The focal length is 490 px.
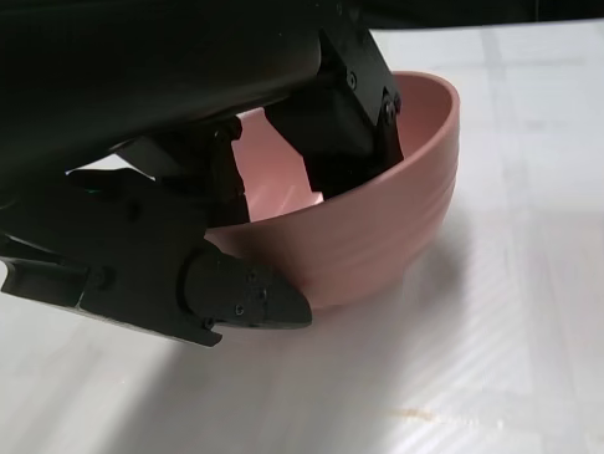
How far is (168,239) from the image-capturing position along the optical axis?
0.324ft

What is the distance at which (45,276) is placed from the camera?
0.271 ft

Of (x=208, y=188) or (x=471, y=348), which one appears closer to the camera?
(x=208, y=188)

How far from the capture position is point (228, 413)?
0.169 meters

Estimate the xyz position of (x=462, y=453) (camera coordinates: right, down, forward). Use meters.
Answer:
(0.048, 0.067, 0.146)

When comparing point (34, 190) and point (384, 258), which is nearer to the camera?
point (34, 190)

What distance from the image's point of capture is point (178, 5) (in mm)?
66

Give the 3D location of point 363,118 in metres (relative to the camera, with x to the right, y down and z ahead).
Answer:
(0.015, -0.026, 0.116)

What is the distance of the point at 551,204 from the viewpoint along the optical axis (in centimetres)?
22.3

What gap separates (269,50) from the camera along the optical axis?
80 mm

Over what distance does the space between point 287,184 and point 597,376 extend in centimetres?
14.4

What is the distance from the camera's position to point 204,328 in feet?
0.352

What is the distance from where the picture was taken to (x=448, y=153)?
5.64 inches

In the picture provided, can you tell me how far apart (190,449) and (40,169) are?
0.127 m

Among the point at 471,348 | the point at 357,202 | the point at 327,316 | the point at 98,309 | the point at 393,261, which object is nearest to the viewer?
the point at 98,309

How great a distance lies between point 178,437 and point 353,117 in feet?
0.392

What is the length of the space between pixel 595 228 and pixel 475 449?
11.7 centimetres

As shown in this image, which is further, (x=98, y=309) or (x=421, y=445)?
(x=421, y=445)

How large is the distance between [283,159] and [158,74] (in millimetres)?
163

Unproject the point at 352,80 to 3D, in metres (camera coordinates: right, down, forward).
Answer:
(0.011, -0.033, 0.107)

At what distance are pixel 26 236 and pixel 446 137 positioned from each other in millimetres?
109

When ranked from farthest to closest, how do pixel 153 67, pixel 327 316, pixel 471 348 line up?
pixel 327 316
pixel 471 348
pixel 153 67

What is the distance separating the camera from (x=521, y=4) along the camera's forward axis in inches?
27.90
